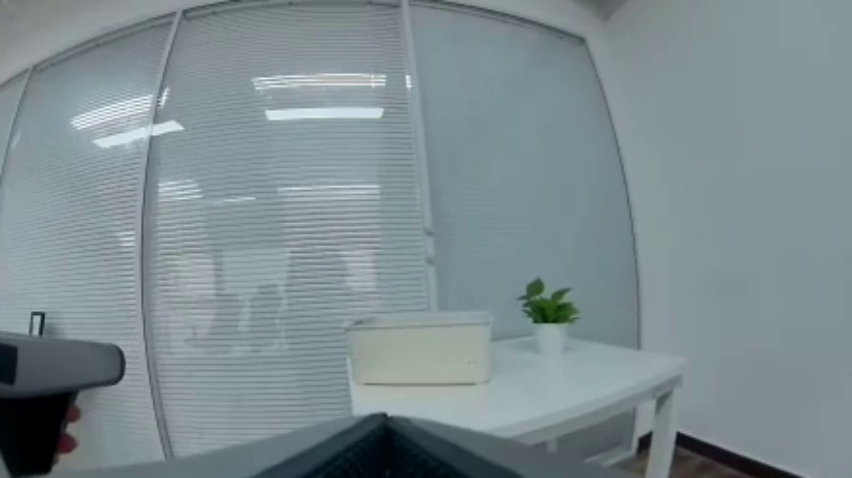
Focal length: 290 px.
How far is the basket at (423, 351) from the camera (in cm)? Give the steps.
True size ≈ 32.1 cm
Opposite edges: (349, 349), (490, 349)
Apparent size = 490 − 349 = 141 px
Depth = focal length × true size / apparent size = 290 × 32.1 / 141 = 66.0 cm
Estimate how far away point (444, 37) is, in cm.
112.1
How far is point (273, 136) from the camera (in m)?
0.983
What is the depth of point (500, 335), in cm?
108.0
